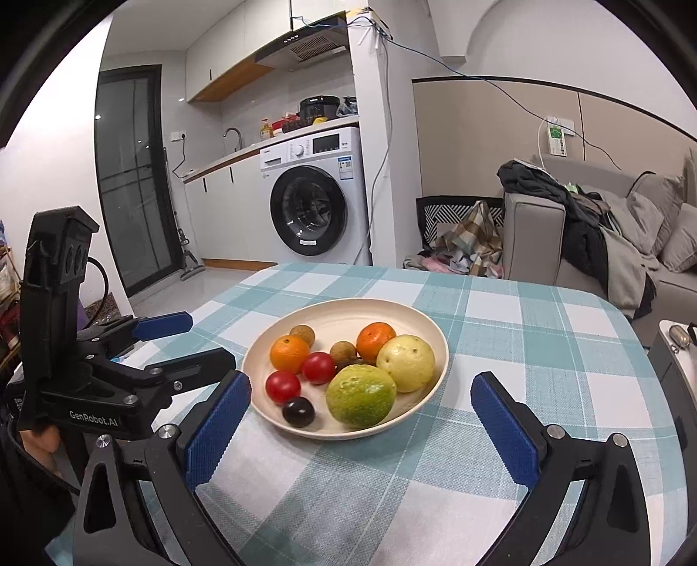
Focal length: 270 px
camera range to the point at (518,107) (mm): 985
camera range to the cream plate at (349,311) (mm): 330
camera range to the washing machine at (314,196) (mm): 1482
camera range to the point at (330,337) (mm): 302
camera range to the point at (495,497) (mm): 124
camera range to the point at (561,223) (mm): 648
